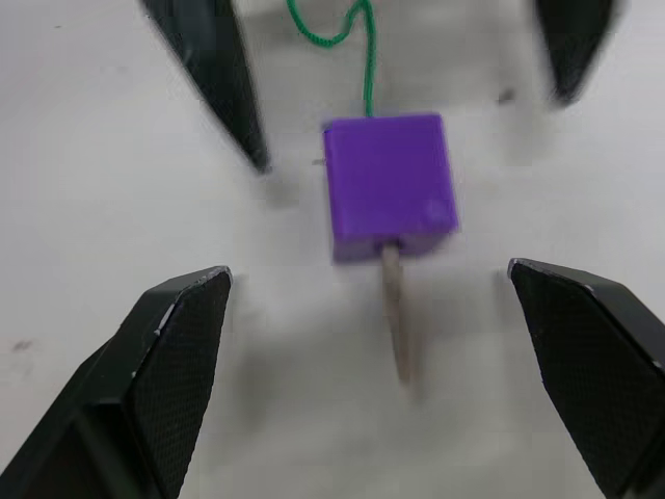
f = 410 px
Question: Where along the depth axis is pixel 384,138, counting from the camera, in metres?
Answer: 0.09

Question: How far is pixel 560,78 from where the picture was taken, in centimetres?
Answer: 9

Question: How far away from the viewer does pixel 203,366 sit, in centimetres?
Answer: 8

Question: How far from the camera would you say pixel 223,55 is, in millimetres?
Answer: 83

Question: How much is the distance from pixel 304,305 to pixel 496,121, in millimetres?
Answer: 75

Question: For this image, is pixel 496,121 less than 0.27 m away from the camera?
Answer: Yes

